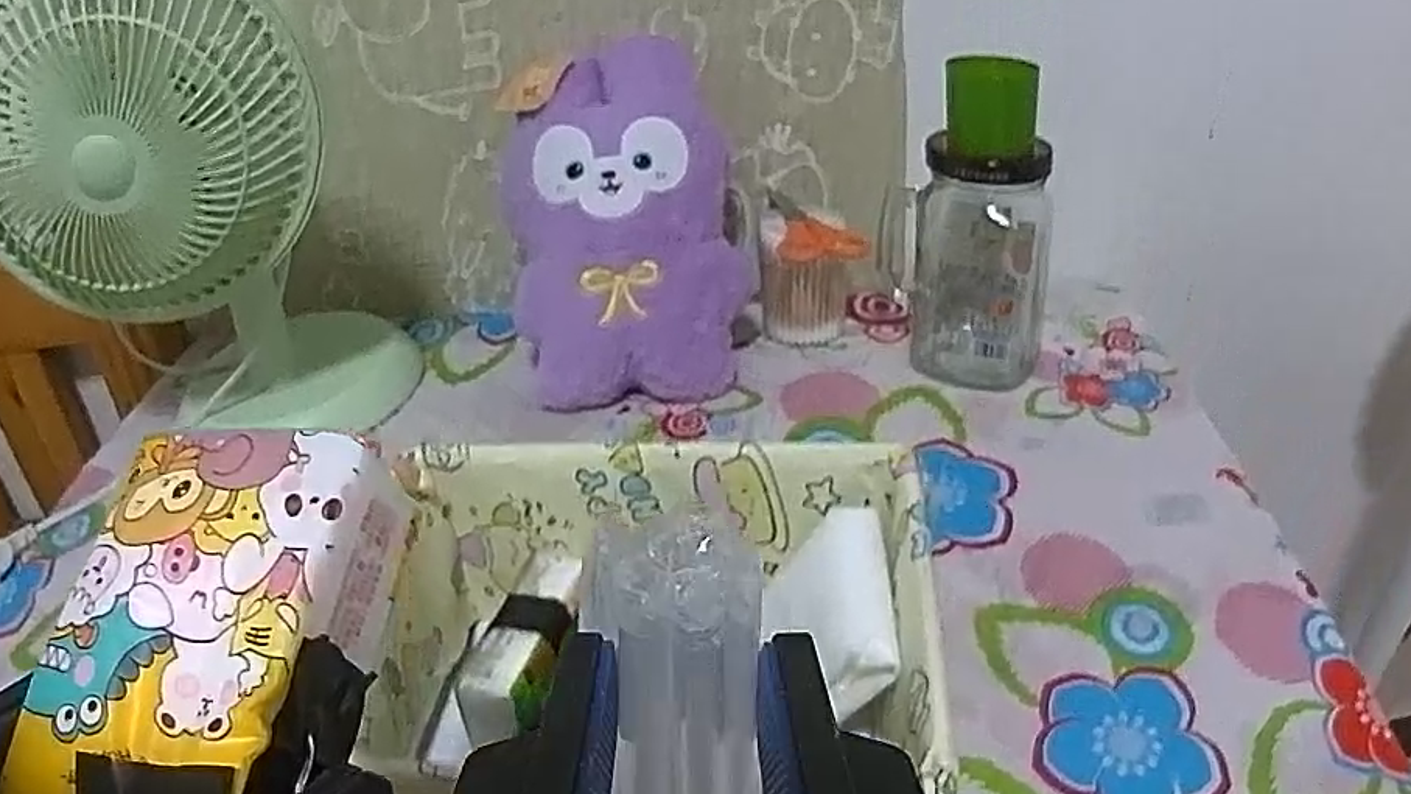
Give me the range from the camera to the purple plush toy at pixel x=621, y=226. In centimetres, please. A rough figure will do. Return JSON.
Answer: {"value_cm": 52}
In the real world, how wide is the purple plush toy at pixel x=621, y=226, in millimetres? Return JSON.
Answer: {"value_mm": 125}
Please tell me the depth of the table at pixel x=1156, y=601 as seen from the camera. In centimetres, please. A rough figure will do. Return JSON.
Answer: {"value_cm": 38}
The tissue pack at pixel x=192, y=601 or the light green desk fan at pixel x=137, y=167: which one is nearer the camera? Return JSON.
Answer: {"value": "tissue pack"}
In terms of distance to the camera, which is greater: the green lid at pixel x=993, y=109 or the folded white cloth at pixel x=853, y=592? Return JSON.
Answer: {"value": "green lid"}
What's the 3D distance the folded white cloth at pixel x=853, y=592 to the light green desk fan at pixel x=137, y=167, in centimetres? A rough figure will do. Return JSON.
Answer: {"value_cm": 37}
